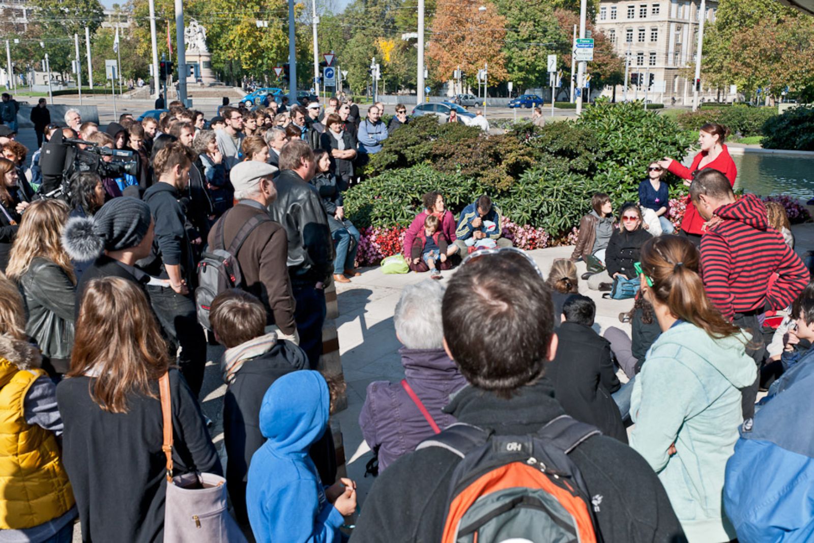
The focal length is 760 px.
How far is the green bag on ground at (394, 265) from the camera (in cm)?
1039.1
